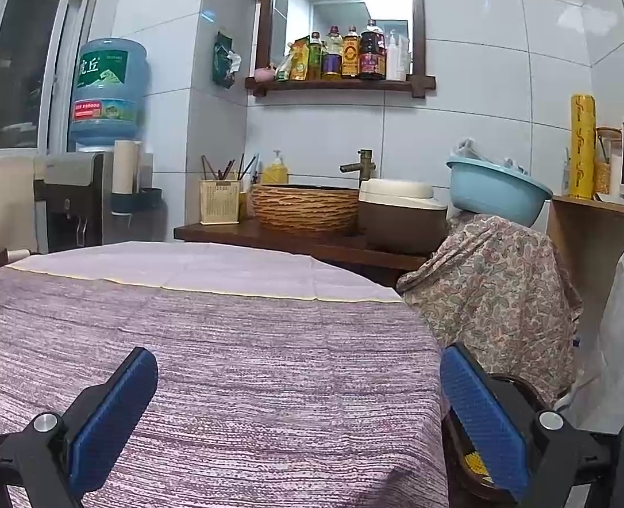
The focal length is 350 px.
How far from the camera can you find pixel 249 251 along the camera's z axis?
0.799 metres

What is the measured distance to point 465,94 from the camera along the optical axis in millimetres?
1161

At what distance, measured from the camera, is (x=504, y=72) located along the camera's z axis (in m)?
1.088

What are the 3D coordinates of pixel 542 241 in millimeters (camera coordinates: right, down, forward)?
(611, -30, 789)

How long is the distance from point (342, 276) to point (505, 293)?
469mm

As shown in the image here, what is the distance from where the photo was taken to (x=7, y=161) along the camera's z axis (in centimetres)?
84.4

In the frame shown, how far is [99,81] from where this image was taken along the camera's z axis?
2.973 feet

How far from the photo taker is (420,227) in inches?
34.01

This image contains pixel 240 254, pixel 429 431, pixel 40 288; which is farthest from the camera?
pixel 240 254

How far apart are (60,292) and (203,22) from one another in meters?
1.063

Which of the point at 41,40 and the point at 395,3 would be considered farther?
the point at 395,3

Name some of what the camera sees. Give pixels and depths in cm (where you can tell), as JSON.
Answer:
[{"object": "trash bin", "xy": [476, 472]}, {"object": "round table", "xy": [195, 322], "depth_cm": 43.1}, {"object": "blue basin", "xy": [499, 189], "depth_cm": 85.2}]

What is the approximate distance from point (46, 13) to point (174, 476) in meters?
1.554

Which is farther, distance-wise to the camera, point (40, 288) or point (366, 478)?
point (40, 288)

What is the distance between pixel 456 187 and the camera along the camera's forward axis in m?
0.977

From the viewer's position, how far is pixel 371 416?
0.916ft

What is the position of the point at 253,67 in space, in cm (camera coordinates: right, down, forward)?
(-24.9, -81.5, 137.3)

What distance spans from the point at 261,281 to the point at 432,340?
308 millimetres
